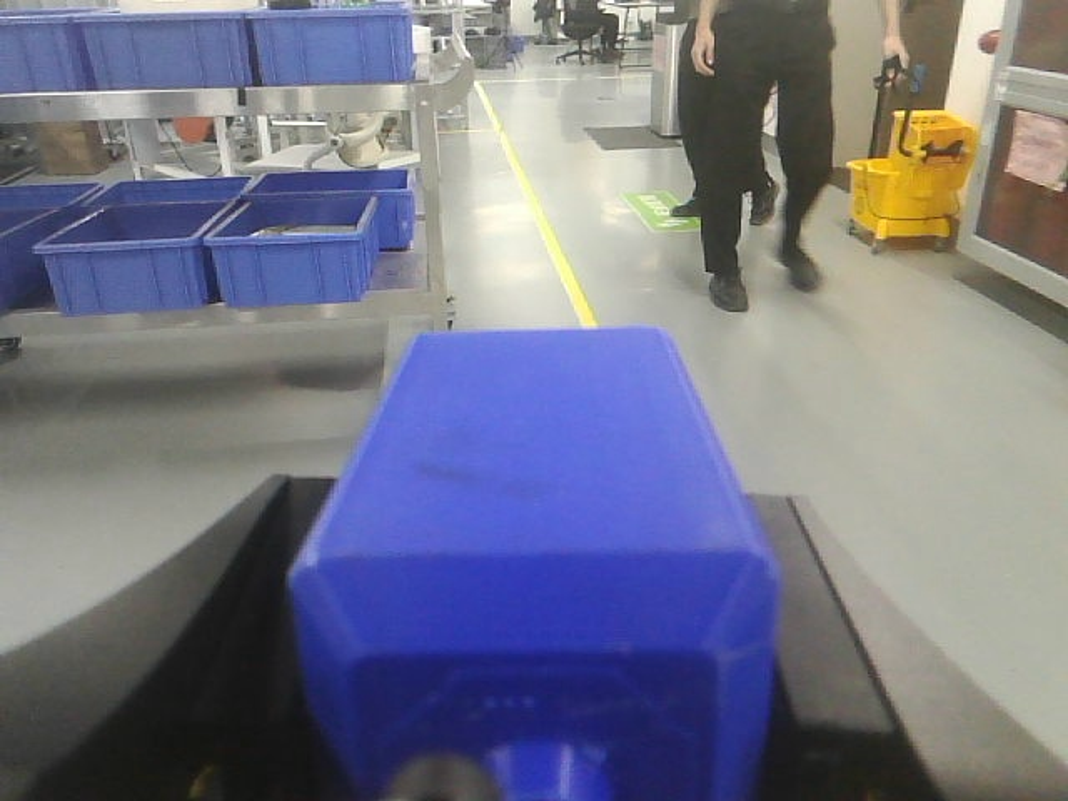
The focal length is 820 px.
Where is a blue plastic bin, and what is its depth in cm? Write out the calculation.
Position in the image: (312, 45)
Opposite edges: (253, 47), (410, 41)
Size in the image = √((410 - 253)² + (47 - 41)²) = 157 px
Actual size ≈ 32.8 cm
Distance from the camera = focal length · actual size / size in the image = 820 · 32.8 / 157 = 171.3 cm
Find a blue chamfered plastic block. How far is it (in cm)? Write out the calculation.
Position in the image: (536, 574)
Opposite edges: (294, 564), (775, 564)
Size in the image = 775 - 294 = 481 px
Actual size ≈ 4.2 cm
Distance from the camera = focal length · actual size / size in the image = 820 · 4.2 / 481 = 7.2 cm
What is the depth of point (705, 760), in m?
0.069
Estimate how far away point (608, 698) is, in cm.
6.8
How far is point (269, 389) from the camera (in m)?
2.287
